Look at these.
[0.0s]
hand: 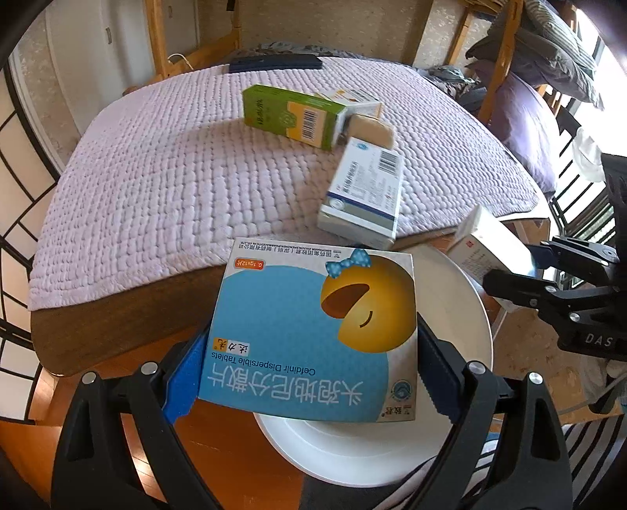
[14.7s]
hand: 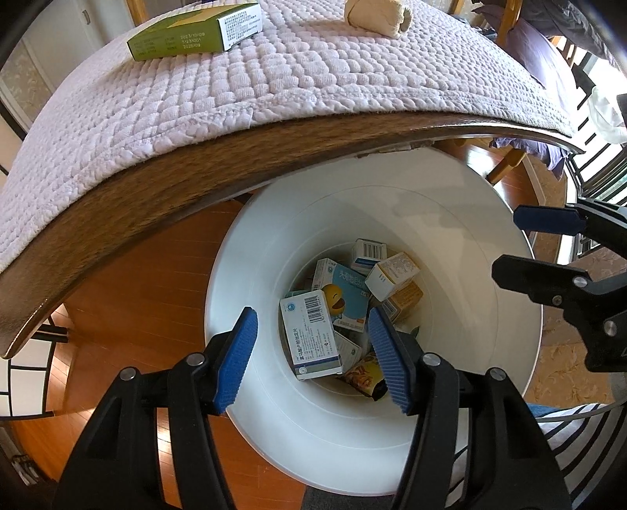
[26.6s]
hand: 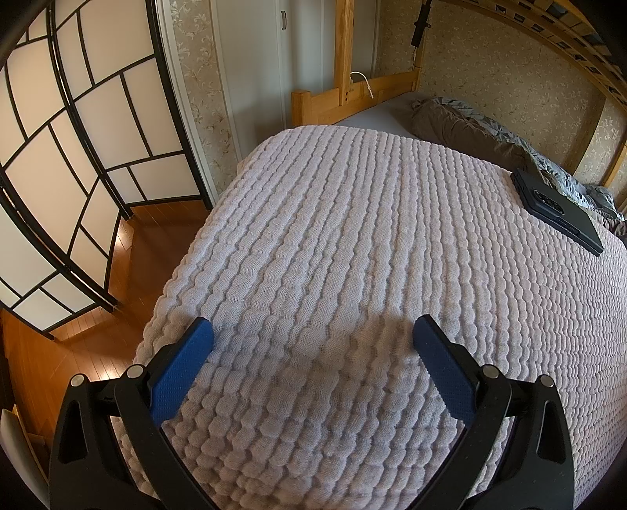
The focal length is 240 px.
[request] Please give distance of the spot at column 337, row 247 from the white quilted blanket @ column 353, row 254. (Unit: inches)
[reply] 0.4 inches.
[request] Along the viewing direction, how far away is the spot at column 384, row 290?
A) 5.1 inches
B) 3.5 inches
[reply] A
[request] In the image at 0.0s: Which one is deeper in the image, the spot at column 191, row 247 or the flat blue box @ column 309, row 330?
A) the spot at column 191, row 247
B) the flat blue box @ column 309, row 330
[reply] A
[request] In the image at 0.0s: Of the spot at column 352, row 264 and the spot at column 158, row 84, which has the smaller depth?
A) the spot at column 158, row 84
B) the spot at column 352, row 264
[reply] B
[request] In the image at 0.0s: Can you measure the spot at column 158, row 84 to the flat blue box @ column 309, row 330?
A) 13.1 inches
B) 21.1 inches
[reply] B
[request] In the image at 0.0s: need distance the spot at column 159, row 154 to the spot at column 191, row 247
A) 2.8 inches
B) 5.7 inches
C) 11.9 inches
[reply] B
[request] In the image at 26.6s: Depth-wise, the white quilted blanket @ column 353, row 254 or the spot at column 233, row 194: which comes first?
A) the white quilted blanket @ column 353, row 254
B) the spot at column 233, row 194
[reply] A
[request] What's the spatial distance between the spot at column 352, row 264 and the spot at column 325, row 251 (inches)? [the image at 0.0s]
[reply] 0.5 inches.
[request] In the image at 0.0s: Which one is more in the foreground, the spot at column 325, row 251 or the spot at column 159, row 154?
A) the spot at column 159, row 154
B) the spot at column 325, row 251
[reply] B
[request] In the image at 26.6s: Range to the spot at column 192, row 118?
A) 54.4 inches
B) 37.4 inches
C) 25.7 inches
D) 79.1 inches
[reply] B
